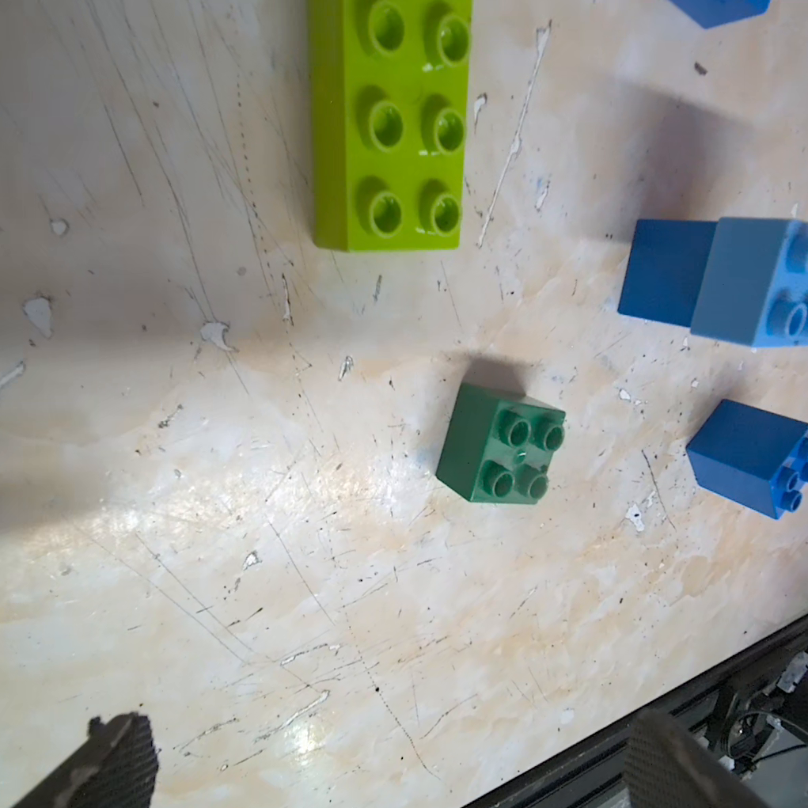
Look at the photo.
Query: Estimate the sideways and vertical offset of the dark green square located at <501, 441> from the gripper's line of sight. [meters] Count right and up as positive.
Result: (0.036, 0.016)
Query: sideways move needed to align with the blue square located at <752, 454>, in meters? Use signs: + is right.
Result: 0.166
Query: How much more forward travel do the fingers need to be level with the blue square located at <752, 454>, in meters?
Result: 0.148
